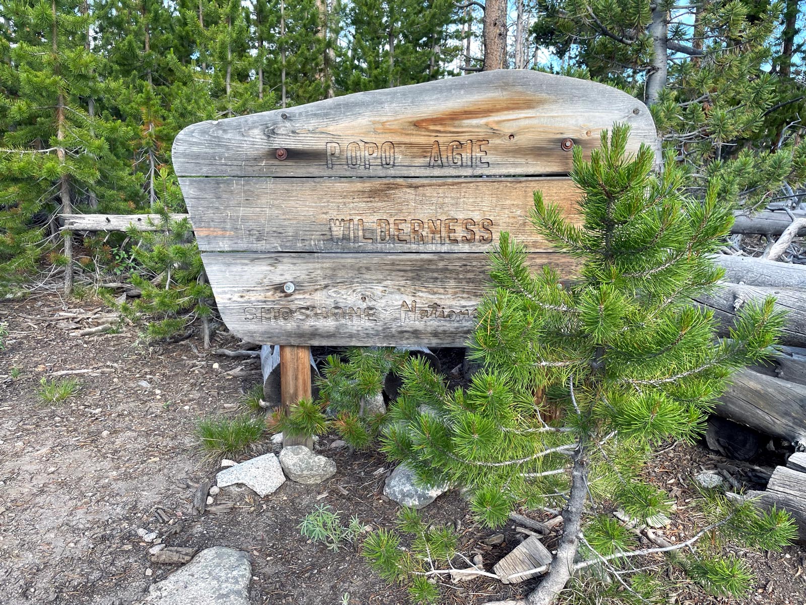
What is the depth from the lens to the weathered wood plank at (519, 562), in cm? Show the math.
Edges: (503, 582), (545, 547)
Actual size across the line of sight ≈ 24.9 cm
Apparent size = √((545 − 503)² + (582 − 547)²) = 55 px
Focal length ≈ 510 px
Depth = focal length × actual size / apparent size = 510 × 24.9 / 55 = 230.9 cm
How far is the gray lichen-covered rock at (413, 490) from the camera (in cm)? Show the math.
Edges: (387, 477), (434, 499)
Actual size across the line of sight ≈ 30.4 cm
Apparent size = √((434 − 387)² + (499 − 477)²) = 52 px
Depth = focal length × actual size / apparent size = 510 × 30.4 / 52 = 298.2 cm
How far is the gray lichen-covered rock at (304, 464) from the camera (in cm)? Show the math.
Edges: (279, 452), (330, 477)
Actual size across the line of sight ≈ 34.8 cm
Apparent size = √((330 − 279)² + (477 − 452)²) = 57 px
Depth = focal length × actual size / apparent size = 510 × 34.8 / 57 = 311.4 cm
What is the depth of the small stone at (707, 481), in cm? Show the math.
Edges: (695, 480), (724, 480)
Actual size across the line of sight ≈ 16.5 cm
Apparent size = 724 − 695 = 29 px
Depth = focal length × actual size / apparent size = 510 × 16.5 / 29 = 290.2 cm
